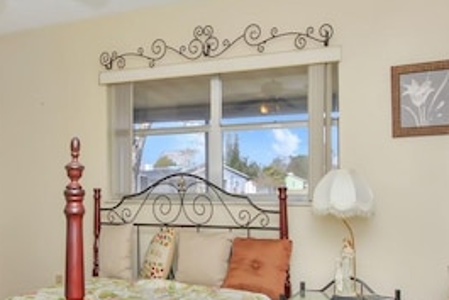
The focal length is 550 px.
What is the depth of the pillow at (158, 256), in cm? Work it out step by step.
Edges: (165, 227), (153, 279)
Real span: about 37.1 cm
Span in pixels = sqrt((165 - 153)^2 + (279 - 227)^2) = 53 px
Depth = focal length * real span / span in pixels = 550 * 37.1 / 53 = 385.0 cm
